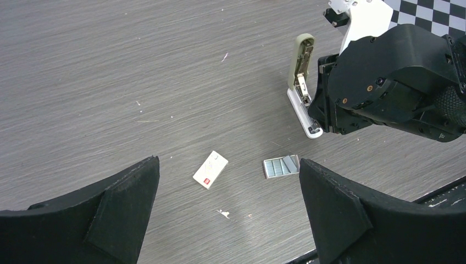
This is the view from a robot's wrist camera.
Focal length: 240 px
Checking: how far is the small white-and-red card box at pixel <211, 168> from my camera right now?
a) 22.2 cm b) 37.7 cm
b

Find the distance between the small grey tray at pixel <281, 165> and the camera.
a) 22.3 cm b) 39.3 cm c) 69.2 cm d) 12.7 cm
b

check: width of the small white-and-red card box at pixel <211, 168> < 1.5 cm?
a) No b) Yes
a

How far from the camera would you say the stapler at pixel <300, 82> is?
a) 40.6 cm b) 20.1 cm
a

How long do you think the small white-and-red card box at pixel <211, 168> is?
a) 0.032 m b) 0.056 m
b

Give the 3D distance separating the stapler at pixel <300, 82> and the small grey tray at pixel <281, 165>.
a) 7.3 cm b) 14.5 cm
b

